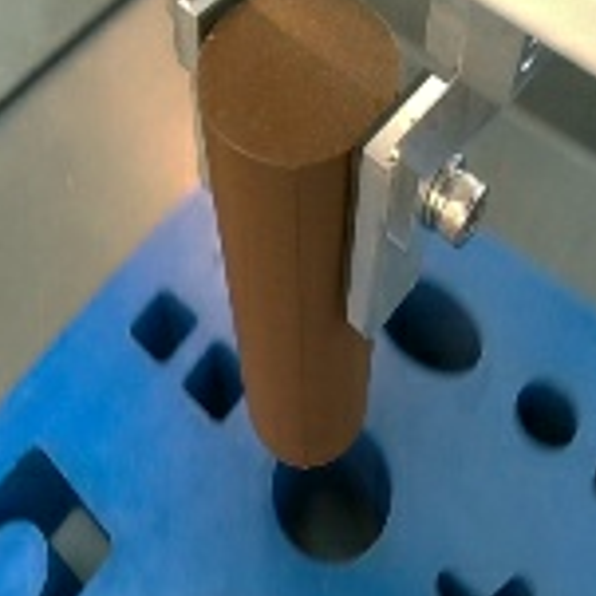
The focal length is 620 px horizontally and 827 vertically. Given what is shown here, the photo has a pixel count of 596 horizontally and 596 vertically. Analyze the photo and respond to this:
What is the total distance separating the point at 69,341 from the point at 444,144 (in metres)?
0.190

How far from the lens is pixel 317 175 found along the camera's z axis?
4.50 inches

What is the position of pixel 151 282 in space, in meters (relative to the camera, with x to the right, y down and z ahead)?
(-0.064, -0.005, 0.268)

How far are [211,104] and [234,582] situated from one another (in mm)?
134

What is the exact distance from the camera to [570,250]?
328 mm

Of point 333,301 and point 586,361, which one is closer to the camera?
point 333,301

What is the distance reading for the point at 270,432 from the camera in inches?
6.93

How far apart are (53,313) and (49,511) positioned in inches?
3.68

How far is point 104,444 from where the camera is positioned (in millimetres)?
234

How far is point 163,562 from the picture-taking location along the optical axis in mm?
212

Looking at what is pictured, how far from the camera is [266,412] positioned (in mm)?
170

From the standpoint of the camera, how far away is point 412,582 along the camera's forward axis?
20.5 cm

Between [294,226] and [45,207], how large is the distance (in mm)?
279

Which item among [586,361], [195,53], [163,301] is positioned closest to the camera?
[195,53]

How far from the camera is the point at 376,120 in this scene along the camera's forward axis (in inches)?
4.58

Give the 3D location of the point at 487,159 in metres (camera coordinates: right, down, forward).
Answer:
(0.107, -0.058, 0.359)

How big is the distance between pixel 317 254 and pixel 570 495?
141mm

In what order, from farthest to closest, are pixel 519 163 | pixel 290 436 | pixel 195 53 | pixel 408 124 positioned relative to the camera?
pixel 519 163
pixel 290 436
pixel 195 53
pixel 408 124

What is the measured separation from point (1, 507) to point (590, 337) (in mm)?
236

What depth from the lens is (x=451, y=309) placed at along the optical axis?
0.858 feet

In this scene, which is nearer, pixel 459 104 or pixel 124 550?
pixel 459 104

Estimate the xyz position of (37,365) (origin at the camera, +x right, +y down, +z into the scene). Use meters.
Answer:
(-0.109, 0.021, 0.252)

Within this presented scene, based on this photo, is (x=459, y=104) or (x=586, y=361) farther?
(x=586, y=361)
